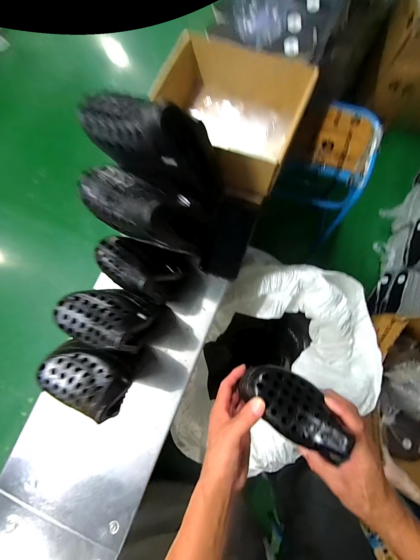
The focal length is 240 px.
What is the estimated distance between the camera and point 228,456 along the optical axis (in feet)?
1.001

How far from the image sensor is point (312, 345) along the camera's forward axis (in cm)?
73.8

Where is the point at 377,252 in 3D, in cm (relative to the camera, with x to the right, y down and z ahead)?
(84.0, -13.6, 120.1)

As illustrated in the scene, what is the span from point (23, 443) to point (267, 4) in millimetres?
911

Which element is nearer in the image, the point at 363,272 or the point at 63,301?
the point at 63,301

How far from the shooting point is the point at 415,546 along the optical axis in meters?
0.275

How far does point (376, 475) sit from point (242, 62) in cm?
72.1

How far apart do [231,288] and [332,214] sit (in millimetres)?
690

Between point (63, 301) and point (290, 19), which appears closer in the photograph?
point (63, 301)

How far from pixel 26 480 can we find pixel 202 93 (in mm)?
809

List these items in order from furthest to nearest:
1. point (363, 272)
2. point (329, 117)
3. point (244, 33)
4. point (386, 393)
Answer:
1. point (363, 272)
2. point (386, 393)
3. point (329, 117)
4. point (244, 33)

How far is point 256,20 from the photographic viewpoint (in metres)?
0.447

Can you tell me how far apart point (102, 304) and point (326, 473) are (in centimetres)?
38.2

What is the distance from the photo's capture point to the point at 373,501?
0.296 meters

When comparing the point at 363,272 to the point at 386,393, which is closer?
the point at 386,393

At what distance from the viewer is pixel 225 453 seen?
1.001 ft

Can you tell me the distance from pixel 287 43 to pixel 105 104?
40.3cm

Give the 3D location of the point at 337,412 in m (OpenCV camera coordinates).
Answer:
(0.168, 0.175, 0.316)

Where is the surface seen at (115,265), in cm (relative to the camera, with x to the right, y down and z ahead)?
(-14.6, -2.2, 37.0)

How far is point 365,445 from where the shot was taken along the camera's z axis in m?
0.302

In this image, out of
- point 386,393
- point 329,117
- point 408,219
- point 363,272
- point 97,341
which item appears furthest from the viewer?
point 363,272

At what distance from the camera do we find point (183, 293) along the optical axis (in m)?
0.454

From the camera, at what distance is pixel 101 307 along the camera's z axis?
1.116 feet
